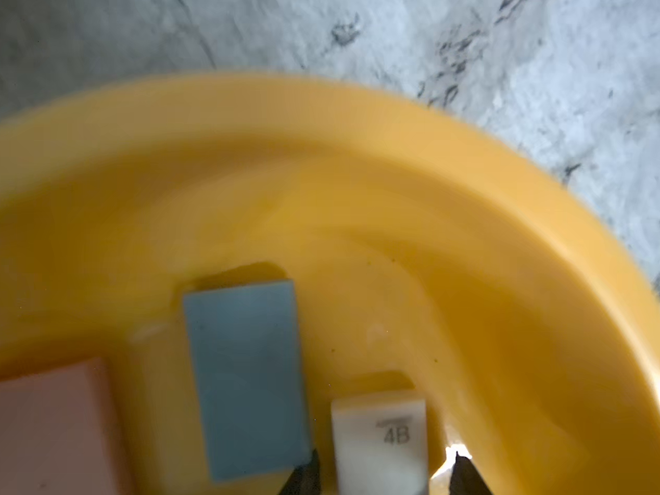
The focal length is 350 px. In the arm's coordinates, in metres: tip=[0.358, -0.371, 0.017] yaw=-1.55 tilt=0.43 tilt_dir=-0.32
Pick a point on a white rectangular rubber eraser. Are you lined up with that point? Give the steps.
White rectangular rubber eraser: pixel (382, 492)
Spot straight below the gripper: (378, 473)
Gap right in the picture ≈ -0.002 m
Gap up in the picture ≈ 0.004 m
Picture right, in the arm's axes = (cos(yaw), sin(yaw)) = (cos(-1.55), sin(-1.55)) = (0.021, -1.000)
Picture up, in the arm's axes = (-sin(yaw), cos(yaw)) = (1.000, 0.021)
Move = gap right × picture right + gap up × picture up = -0.002 × (0.021, -1.000) + 0.004 × (1.000, 0.021) = (0.004, 0.002) m
Goal = tip + move = (0.358, -0.371) + (0.004, 0.002) = (0.362, -0.369) m
Length of the move = √(0.004² + 0.002²) = 0.004 m
Lined up (within 0.02 m)? 0.004 < 0.02, so yes
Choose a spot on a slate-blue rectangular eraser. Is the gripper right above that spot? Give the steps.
Slate-blue rectangular eraser: pixel (244, 379)
Spot straight below the gripper: (378, 473)
Gap right in the picture ≈ -0.032 m
Gap up in the picture ≈ 0.030 m
Picture right, in the arm's axes = (cos(yaw), sin(yaw)) = (cos(-1.55), sin(-1.55)) = (0.021, -1.000)
Picture up, in the arm's axes = (-sin(yaw), cos(yaw)) = (1.000, 0.021)
Move = gap right × picture right + gap up × picture up = -0.032 × (0.021, -1.000) + 0.030 × (1.000, 0.021) = (0.029, 0.033) m
Goal = tip + move = (0.358, -0.371) + (0.029, 0.033) = (0.387, -0.338) m
Length of the move = √(0.029² + 0.033²) = 0.044 m
Lined up (within 0.02 m)? 0.044 ≥ 0.02, so no
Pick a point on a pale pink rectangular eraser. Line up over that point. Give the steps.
Pale pink rectangular eraser: pixel (41, 471)
Spot straight below the gripper: (378, 473)
Gap right in the picture ≈ -0.074 m
Gap up in the picture ≈ 0.014 m
Picture right, in the arm's axes = (cos(yaw), sin(yaw)) = (cos(-1.55), sin(-1.55)) = (0.021, -1.000)
Picture up, in the arm's axes = (-sin(yaw), cos(yaw)) = (1.000, 0.021)
Move = gap right × picture right + gap up × picture up = -0.074 × (0.021, -1.000) + 0.014 × (1.000, 0.021) = (0.012, 0.074) m
Goal = tip + move = (0.358, -0.371) + (0.012, 0.074) = (0.370, -0.297) m
Length of the move = √(0.012² + 0.074²) = 0.075 m
Lined up before moving (within 0.02 m)? 0.075 ≥ 0.02, so no
